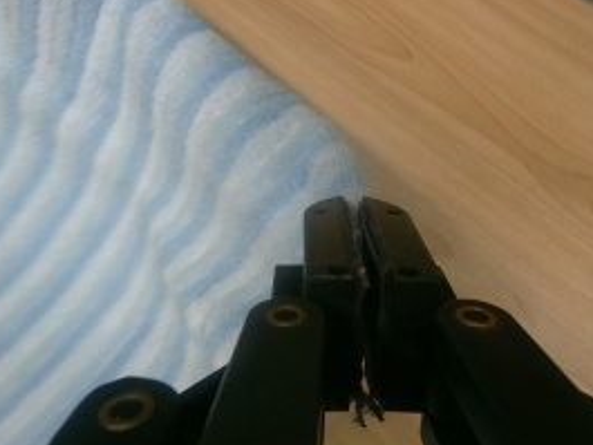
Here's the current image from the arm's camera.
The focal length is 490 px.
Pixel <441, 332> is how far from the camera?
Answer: 7.0 cm
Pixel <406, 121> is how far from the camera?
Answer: 21.2 cm
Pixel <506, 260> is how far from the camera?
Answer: 19.2 cm
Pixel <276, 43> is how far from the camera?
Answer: 22.7 cm
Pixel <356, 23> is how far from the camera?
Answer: 22.8 cm
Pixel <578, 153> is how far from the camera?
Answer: 20.4 cm
